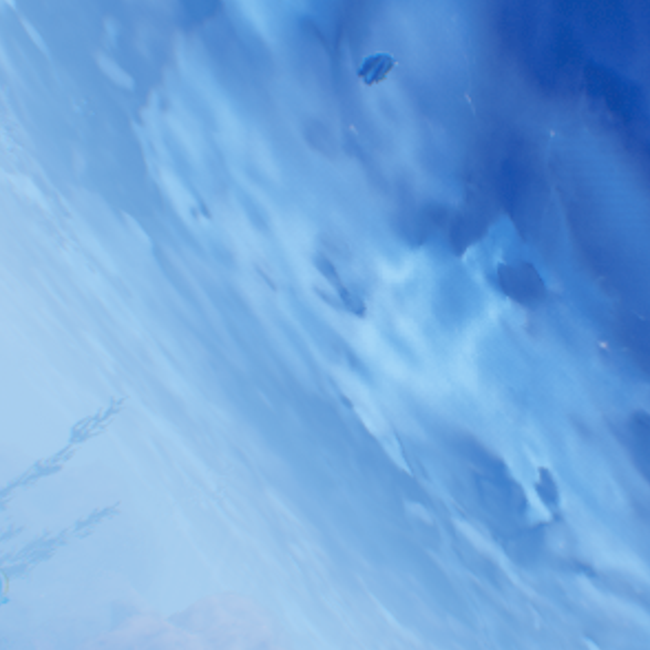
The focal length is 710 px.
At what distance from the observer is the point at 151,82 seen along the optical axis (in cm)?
1662

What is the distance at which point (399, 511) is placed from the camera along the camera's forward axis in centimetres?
2156

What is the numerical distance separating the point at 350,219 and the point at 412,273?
1.63 m

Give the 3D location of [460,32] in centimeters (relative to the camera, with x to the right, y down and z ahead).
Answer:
(178, -377, 888)

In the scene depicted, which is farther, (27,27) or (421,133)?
(27,27)

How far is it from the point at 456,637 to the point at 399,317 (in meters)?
16.0

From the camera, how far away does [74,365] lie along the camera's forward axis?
169 ft

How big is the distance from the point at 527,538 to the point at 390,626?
17.6 meters

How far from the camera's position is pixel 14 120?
1037 inches

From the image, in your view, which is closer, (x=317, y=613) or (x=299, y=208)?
(x=299, y=208)

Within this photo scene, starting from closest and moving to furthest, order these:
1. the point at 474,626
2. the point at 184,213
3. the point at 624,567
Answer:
the point at 624,567 < the point at 184,213 < the point at 474,626

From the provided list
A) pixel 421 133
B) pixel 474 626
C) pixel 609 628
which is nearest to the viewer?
pixel 421 133

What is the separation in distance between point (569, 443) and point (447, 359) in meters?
2.94

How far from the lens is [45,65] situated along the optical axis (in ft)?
68.6

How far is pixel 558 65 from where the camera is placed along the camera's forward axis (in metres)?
8.01

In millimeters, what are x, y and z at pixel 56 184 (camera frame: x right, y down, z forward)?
(-9202, -5011, 27392)

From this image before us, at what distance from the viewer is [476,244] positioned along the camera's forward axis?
11164 mm

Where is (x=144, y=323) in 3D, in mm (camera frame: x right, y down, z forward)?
(-6917, -59, 30385)

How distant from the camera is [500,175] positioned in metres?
9.82

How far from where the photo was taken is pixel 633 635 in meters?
15.0

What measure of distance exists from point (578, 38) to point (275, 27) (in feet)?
19.1

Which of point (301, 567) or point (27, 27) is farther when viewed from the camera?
point (301, 567)

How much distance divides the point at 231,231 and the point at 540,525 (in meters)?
10.2
